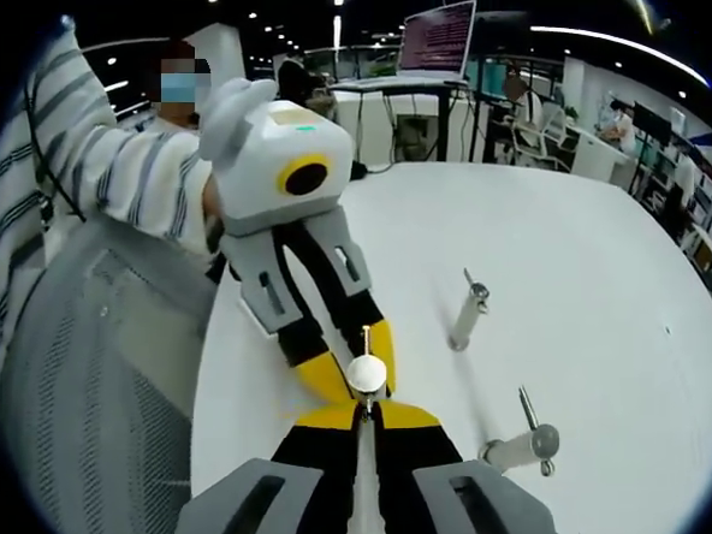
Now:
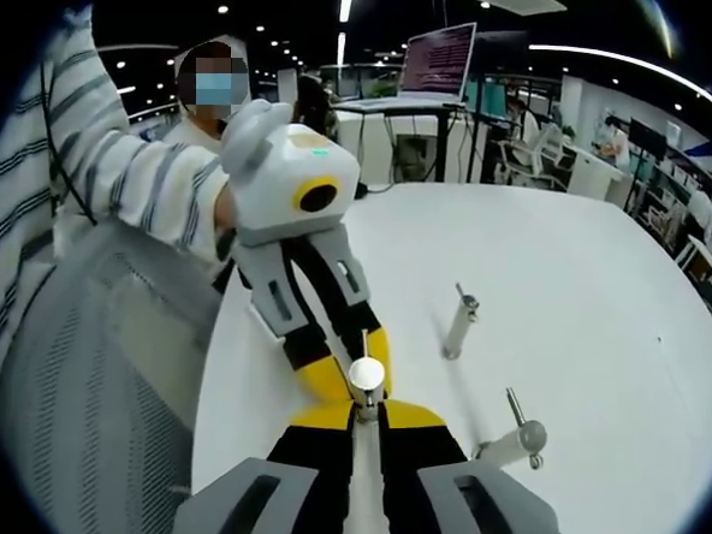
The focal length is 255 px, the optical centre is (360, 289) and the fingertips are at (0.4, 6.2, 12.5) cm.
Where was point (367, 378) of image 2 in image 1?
[366, 380]
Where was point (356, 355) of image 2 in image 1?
[357, 349]
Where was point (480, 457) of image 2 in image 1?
[487, 457]
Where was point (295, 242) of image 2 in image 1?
[288, 228]
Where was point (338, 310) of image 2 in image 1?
[337, 301]
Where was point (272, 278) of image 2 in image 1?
[263, 269]
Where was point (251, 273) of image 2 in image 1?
[240, 265]
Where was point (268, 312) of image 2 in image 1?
[259, 306]
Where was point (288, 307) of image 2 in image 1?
[280, 300]
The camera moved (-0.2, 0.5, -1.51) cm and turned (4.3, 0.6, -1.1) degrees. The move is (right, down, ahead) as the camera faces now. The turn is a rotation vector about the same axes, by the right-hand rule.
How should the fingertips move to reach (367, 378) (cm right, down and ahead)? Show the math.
In image 1: (366, 380)
Lens distortion: small
With the camera's turn undone = (366, 380) rotated by (-4.3, -0.6, 1.1) degrees = (361, 402)
Parallax in y = 402 - 378 = 24 px
Pixels from centre = 402 - 289 = 113 px
Depth = (focal length * move down - pixels from centre * move ahead) / parallax = (255 * 0.5 - 113 * (-1.51)) / 24 = (127.5 - (-170.63)) / 24 = 298.13 / 24 = 12.4 cm
Right of the camera ~ 0.3 cm
Down from the camera ~ 4.6 cm
From the fingertips = (right, down, depth) - fingertips = (0.3, 4.6, 12.4) - (0.4, 6.2, 12.5) = (-0.1, -1.6, -0.1) cm
Between the fingers? maybe
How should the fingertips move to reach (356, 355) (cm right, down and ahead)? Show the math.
In image 1: (357, 349)
Lens distortion: small
With the camera's turn undone = (357, 349) rotated by (-4.3, -0.6, 1.1) degrees = (353, 370)
Parallax in y = 370 - 355 = 15 px
Pixels from centre = 370 - 289 = 81 px
Depth = (focal length * move down - pixels from centre * move ahead) / parallax = (255 * 0.5 - 81 * (-1.51)) / 15 = (127.5 - (-122.31)) / 15 = 249.81 / 15 = 16.7 cm
Right of the camera = (x - centre x) * depth / focal length = (356 - 360) * 16.7 / 255 = -0.3 cm
Down from the camera = (y - centre y) * depth / focal length = (355 - 289) * 16.7 / 255 = 4.3 cm
From the fingertips = (right, down, depth) - fingertips = (-0.3, 4.3, 16.7) - (0.4, 6.2, 12.5) = (-0.7, -1.9, 4.2) cm
Between the fingers? no
